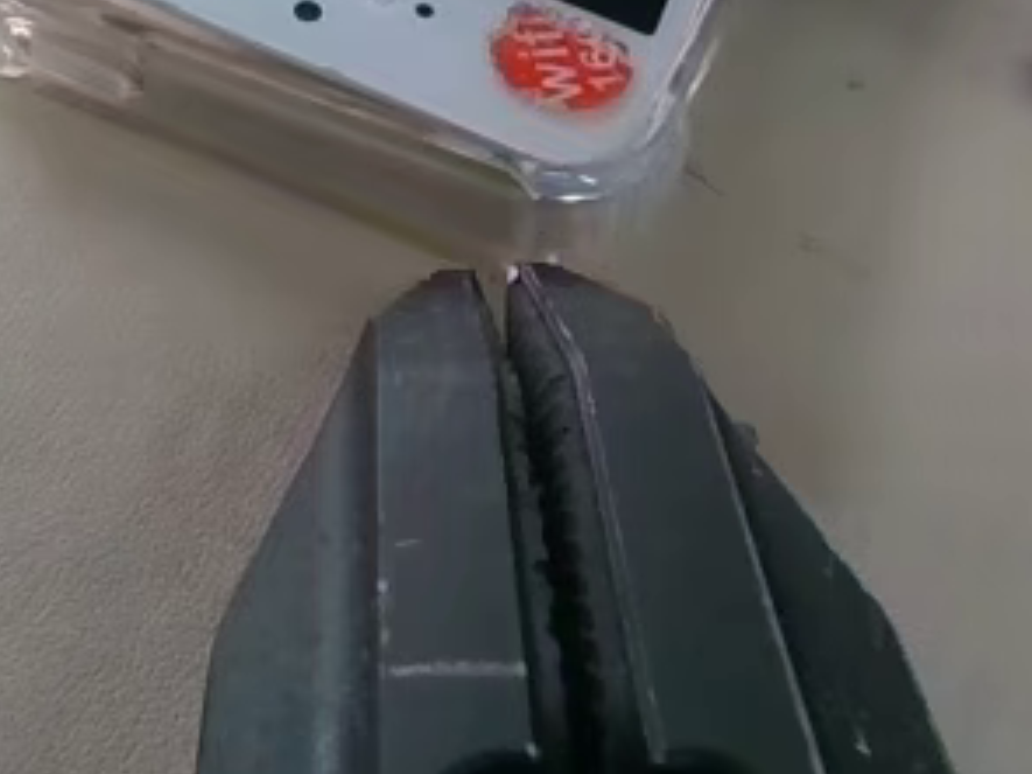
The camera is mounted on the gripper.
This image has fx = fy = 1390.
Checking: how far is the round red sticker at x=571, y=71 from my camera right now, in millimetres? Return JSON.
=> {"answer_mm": 105}
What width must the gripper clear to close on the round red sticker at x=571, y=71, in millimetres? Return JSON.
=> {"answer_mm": 11}
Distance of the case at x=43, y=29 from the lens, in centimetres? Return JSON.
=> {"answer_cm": 10.9}
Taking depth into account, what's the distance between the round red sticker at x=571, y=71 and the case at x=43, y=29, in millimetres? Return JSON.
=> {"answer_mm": 42}
